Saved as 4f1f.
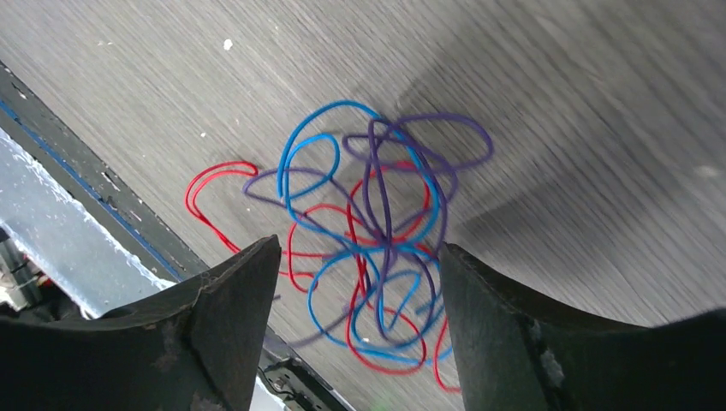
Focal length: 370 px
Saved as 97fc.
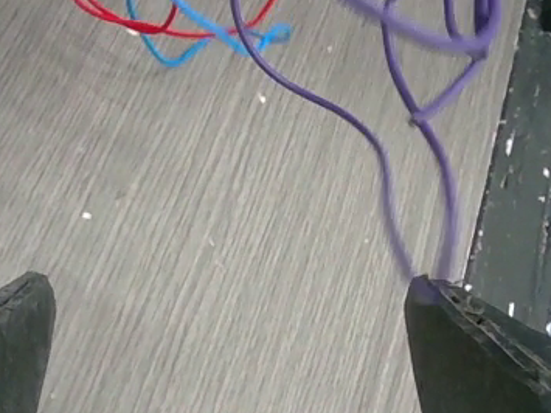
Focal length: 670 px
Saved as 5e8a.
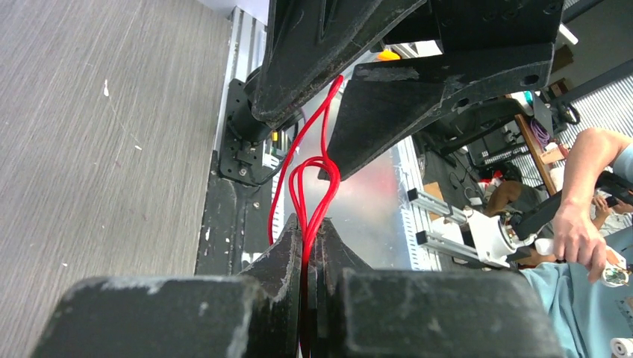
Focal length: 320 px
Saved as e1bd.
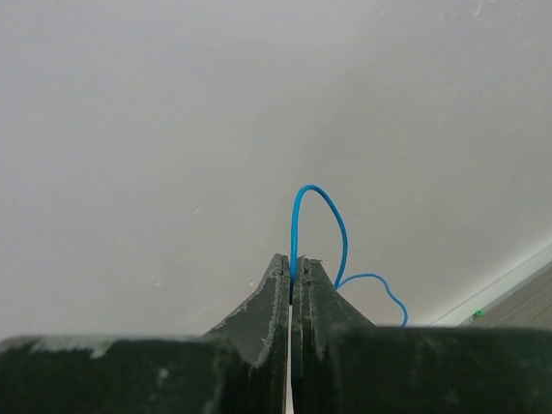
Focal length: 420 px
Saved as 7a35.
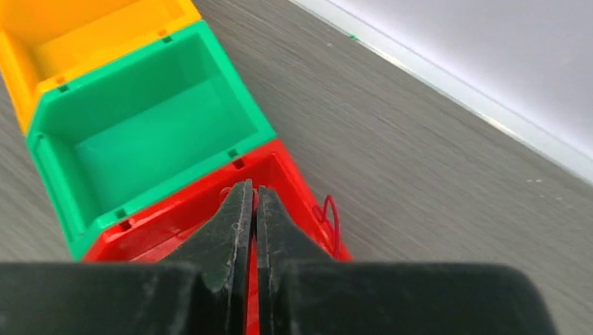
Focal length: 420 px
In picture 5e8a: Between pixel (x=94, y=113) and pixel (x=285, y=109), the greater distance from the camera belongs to pixel (x=94, y=113).
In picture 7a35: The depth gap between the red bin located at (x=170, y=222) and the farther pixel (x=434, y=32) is 9.5 cm.
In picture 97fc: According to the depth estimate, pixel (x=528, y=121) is 38.0 cm from the camera.
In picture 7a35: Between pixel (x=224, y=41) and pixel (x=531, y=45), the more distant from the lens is pixel (x=224, y=41).
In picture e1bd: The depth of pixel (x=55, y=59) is 25.9 cm.
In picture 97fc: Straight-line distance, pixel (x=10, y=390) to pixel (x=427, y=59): 28.8 cm.
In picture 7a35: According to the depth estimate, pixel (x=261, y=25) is 42.9 cm from the camera.
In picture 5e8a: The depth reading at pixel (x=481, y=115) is 245.1 cm.
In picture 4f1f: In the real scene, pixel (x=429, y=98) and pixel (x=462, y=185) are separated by 3.5 cm, point to point.
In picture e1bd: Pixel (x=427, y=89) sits 37.1 cm from the camera.
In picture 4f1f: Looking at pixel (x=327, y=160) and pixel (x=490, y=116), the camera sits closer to pixel (x=490, y=116).
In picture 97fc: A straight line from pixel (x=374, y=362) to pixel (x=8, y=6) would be 20.6 cm long.
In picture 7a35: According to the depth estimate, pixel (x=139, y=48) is 32.1 cm from the camera.
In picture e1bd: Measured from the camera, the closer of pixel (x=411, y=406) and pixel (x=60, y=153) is pixel (x=411, y=406).
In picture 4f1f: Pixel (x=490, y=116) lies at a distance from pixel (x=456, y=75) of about 1.7 cm.
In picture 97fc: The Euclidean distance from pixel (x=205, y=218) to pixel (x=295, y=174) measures 4.9 cm.
